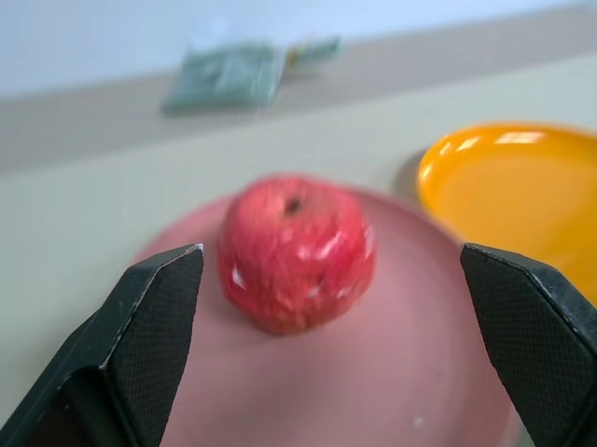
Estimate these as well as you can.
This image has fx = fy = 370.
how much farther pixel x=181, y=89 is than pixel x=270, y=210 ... 0.261 m
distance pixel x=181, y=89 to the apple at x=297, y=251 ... 0.345 m
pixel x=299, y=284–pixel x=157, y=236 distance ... 0.129 m
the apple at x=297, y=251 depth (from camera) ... 0.165 m
